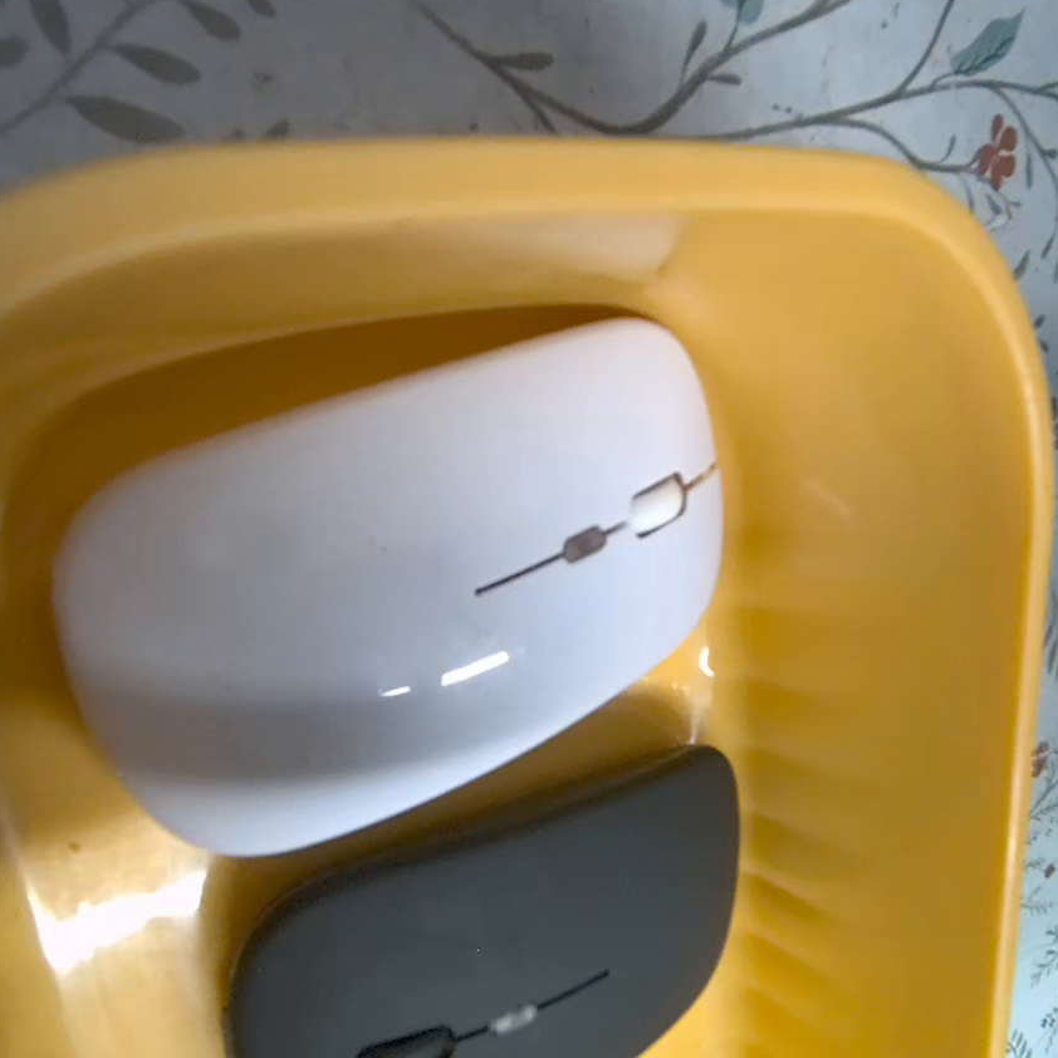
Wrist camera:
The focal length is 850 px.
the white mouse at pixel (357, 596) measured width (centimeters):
5.4
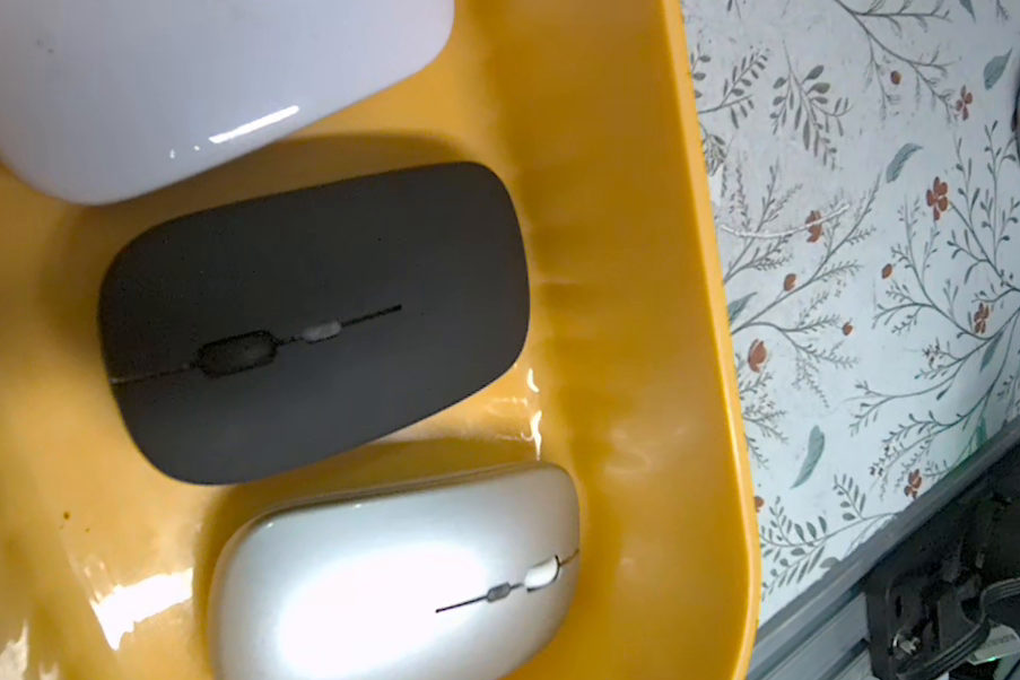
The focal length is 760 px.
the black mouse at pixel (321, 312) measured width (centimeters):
5.5
